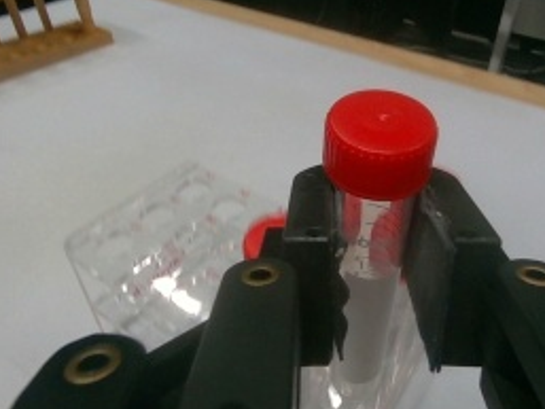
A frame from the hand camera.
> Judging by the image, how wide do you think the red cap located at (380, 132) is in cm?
Looks like 1.9 cm.
